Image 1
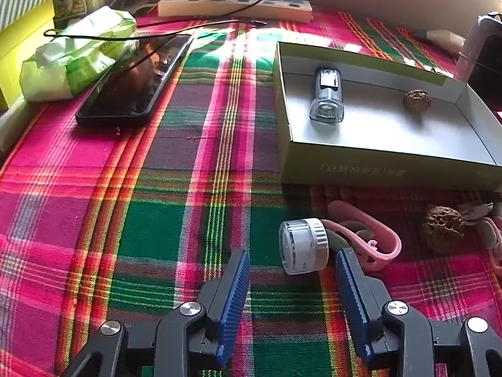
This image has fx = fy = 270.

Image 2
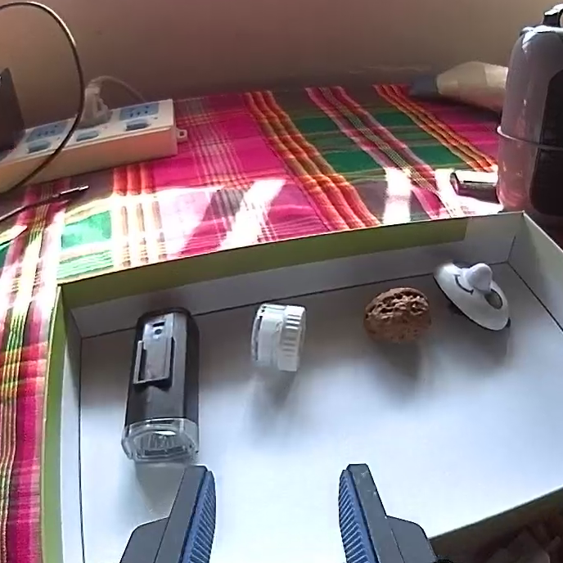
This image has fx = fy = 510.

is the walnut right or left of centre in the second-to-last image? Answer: Right
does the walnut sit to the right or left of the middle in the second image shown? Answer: Right
